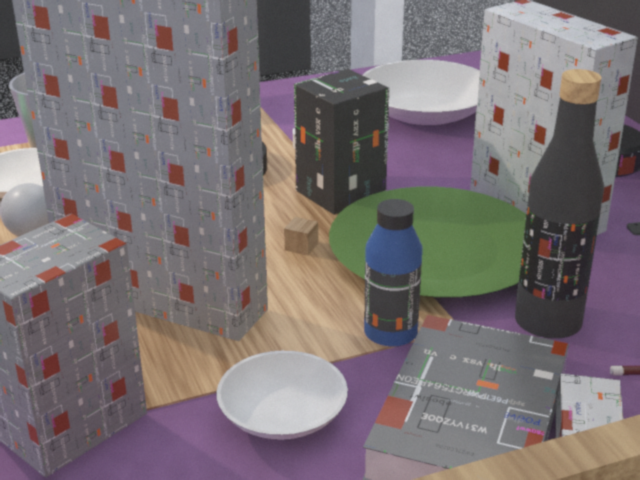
estimated depth of point (451, 122): 1.272 m
estimated depth of the box seen at (66, 343): 0.698 m
estimated depth of point (526, 330): 0.885 m
